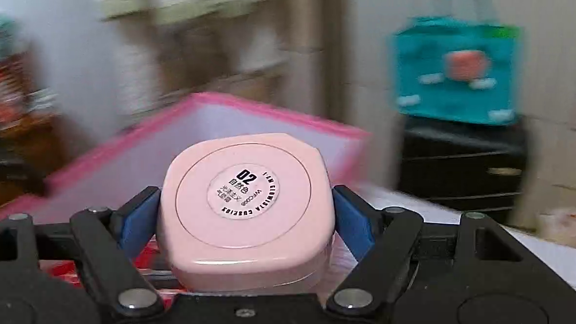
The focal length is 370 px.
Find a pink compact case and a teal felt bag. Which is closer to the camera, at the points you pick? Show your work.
Pink compact case: pixel (245, 205), depth ≈ 12.3 cm
Teal felt bag: pixel (457, 69), depth ≈ 66.3 cm
Depths: 12.3 < 66.3
Closer: pink compact case
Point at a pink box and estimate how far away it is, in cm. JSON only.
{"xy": [109, 174], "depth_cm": 35.1}
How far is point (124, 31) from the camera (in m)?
0.97
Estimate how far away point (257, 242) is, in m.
0.11
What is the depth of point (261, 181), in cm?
12.9
